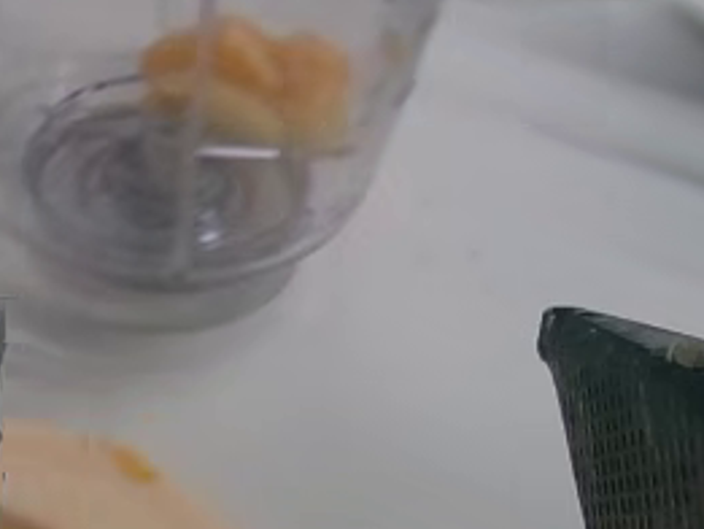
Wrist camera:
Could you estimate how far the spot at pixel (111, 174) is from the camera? 20.7cm, roughly.
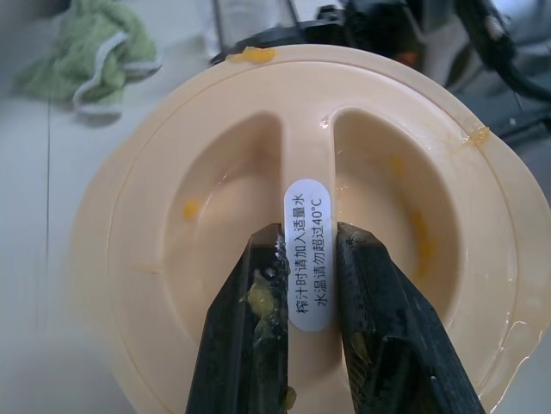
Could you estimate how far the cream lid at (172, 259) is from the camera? 10.5cm, roughly.
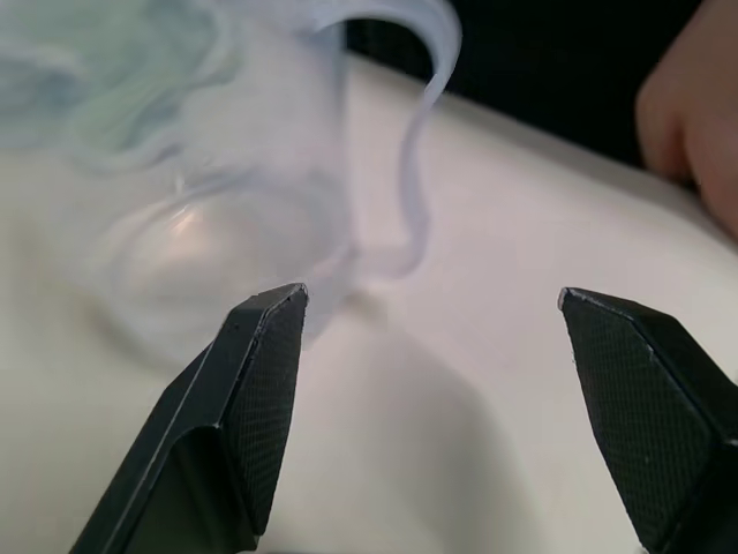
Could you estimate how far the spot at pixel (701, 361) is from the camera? 6.5cm, roughly.
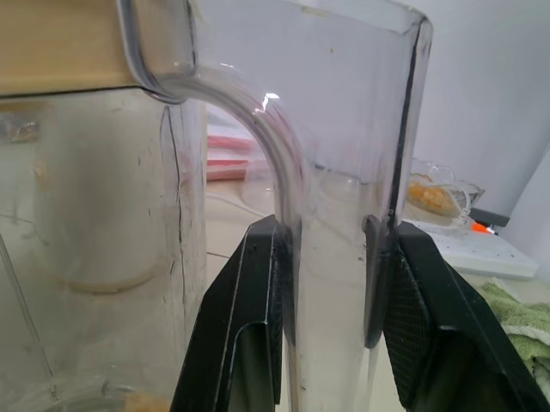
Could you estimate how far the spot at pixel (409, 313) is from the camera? 6.5cm, roughly.
